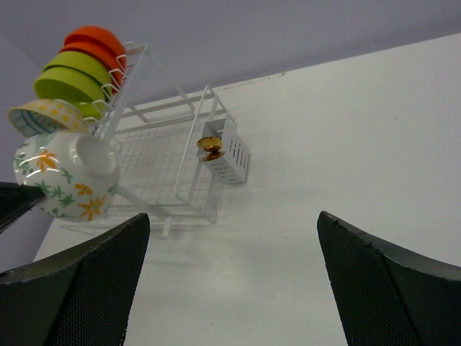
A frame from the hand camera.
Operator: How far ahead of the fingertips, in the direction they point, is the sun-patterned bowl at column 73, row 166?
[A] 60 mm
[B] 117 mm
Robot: B
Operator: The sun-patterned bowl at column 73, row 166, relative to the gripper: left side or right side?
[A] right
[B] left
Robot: B
